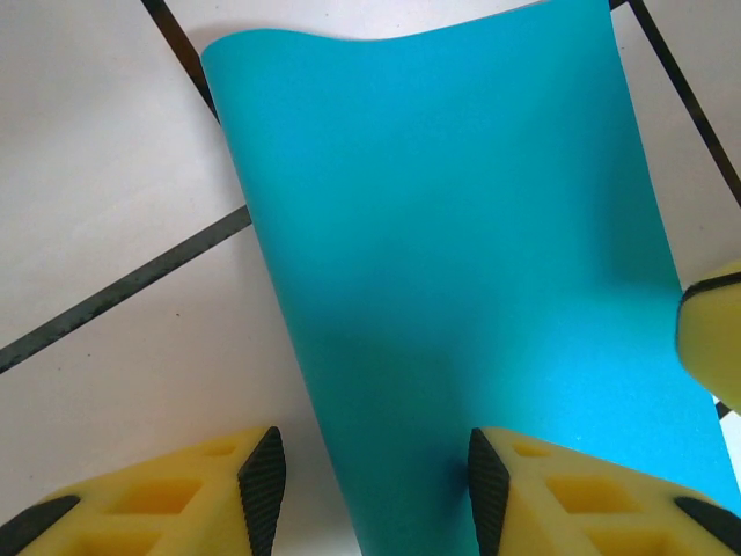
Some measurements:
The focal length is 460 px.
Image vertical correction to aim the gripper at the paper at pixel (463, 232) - Up.
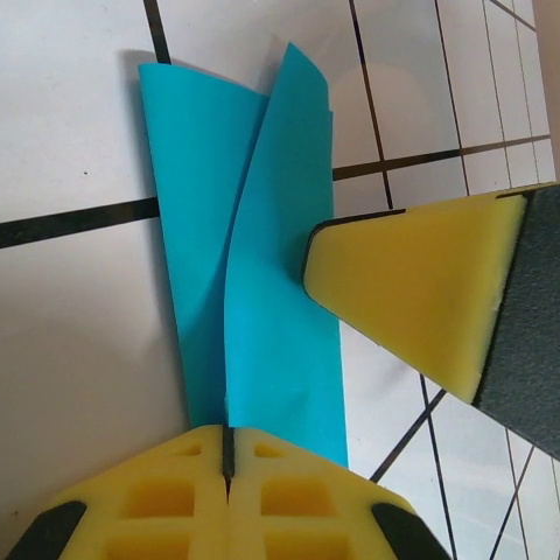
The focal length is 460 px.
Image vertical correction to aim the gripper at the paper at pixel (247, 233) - Up.
